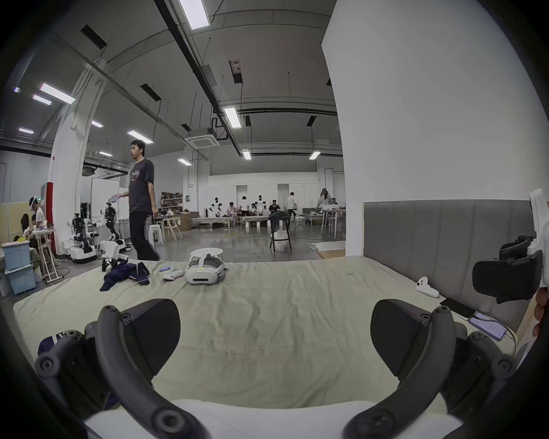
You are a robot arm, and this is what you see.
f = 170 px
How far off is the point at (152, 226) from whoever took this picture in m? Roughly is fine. 3.7 m.
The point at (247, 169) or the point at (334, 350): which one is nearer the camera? The point at (334, 350).
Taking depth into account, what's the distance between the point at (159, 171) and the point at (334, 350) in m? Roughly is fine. 10.0 m.
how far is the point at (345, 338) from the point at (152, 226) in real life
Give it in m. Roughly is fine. 4.8 m.
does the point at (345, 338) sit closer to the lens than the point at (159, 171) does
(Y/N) Y.
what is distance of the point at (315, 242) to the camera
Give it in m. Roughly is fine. 4.0 m.
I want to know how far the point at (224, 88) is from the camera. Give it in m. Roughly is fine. 4.7 m.
